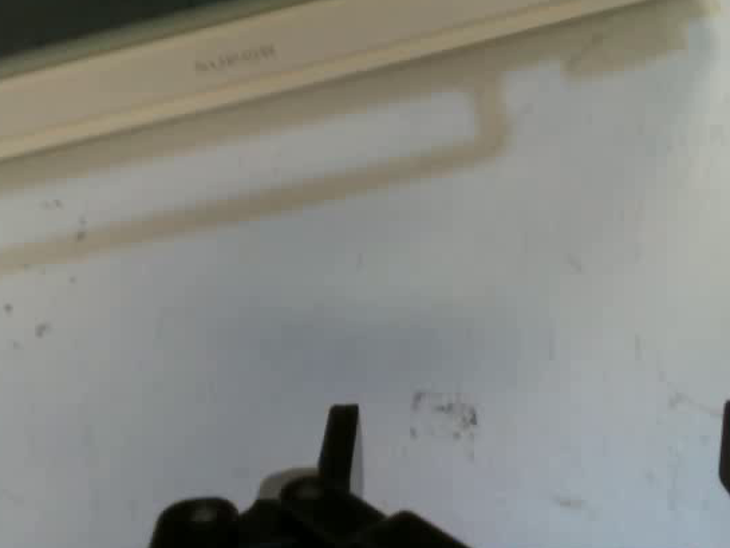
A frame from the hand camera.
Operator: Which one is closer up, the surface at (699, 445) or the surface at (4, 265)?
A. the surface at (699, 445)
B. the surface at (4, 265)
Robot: A. the surface at (699, 445)
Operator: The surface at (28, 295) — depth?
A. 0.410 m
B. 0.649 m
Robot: A. 0.410 m
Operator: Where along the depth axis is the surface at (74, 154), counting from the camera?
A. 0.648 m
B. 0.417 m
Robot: B. 0.417 m
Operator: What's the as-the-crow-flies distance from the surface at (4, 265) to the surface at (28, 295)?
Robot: 0.021 m
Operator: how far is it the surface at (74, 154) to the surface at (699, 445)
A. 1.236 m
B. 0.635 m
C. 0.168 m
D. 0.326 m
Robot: D. 0.326 m
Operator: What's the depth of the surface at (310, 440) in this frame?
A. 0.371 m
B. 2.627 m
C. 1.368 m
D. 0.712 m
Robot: A. 0.371 m
